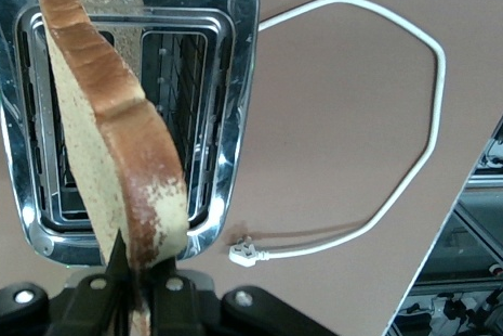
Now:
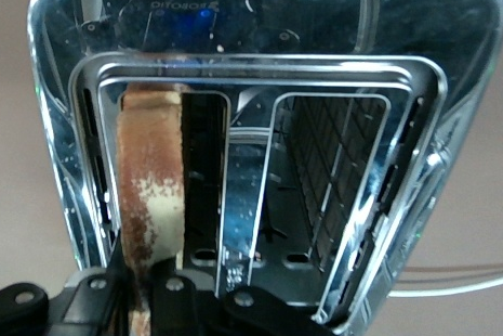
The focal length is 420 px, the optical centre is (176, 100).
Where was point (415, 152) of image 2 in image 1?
[227, 76]
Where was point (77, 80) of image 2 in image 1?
[17, 25]
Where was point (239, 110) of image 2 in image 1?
[121, 41]
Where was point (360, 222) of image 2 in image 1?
[205, 131]
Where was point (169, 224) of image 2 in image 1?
moved
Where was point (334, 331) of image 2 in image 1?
[201, 225]
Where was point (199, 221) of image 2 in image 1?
hidden
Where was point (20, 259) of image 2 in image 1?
out of view
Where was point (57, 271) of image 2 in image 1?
out of view
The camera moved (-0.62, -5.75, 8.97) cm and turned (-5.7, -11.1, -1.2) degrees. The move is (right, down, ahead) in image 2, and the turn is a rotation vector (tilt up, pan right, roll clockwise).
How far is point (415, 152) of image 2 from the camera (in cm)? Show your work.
Match in image 1: (227, 76)
Lens distortion: small
Without the rotation = (227, 76) rotated by (5.7, 11.1, 1.2) degrees = (315, 34)
Disparity in y = 34 - 152 = -118 px
Pixels from centre = 34 - 100 = -66 px
Depth = (focal length * move down - pixels from centre * move ahead) / disparity = (420 * (-5.75) - (-66) * 8.97) / (-118) = (-2415 - (-592.02)) / (-118) = -1822.98 / (-118) = 15.4 cm
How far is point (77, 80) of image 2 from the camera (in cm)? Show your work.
Match in image 1: (17, 25)
Lens distortion: small
Without the rotation = (17, 25) rotated by (5.7, 11.1, 1.2) degrees = (104, -16)
Disparity in y = -16 - 80 = -96 px
Pixels from centre = -16 - 100 = -116 px
Depth = (focal length * move down - pixels from centre * move ahead) / disparity = (420 * (-5.75) - (-116) * 8.97) / (-96) = (-2415 - (-1040.52)) / (-96) = -1374.48 / (-96) = 14.3 cm
